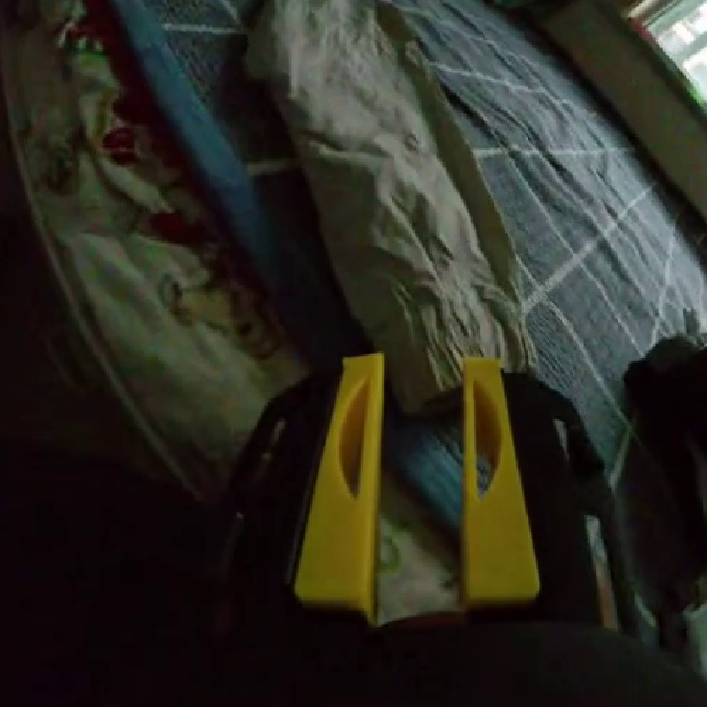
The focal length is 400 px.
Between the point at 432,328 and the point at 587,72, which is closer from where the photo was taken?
the point at 432,328

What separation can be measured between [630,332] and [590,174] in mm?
471

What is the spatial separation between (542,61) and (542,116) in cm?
75.4

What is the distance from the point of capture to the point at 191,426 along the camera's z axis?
0.624ft

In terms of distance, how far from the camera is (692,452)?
328 millimetres

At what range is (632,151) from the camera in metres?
1.291

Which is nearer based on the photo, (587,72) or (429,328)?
(429,328)

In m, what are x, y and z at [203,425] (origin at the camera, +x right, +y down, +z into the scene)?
(-0.075, 0.035, 0.192)

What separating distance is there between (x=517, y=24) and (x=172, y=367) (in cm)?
195.8

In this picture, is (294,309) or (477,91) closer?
(294,309)

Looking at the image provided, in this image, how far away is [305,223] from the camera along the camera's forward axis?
0.247m

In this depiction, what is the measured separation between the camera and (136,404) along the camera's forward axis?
188 mm

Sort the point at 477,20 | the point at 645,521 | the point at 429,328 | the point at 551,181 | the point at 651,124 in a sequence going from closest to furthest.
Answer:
the point at 429,328 → the point at 645,521 → the point at 551,181 → the point at 477,20 → the point at 651,124

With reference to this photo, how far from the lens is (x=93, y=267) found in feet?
0.642

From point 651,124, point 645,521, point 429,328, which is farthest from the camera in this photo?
point 651,124

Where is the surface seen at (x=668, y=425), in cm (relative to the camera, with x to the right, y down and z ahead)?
(35.6, 8.3, 35.3)

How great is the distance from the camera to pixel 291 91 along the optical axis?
0.845 ft

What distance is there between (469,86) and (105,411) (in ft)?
2.141

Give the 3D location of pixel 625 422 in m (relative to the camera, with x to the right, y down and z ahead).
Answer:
(0.295, 0.077, 0.361)

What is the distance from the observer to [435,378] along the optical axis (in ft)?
0.642

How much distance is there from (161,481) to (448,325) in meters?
0.169

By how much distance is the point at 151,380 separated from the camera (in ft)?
0.625

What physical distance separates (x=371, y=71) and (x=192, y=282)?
325 mm
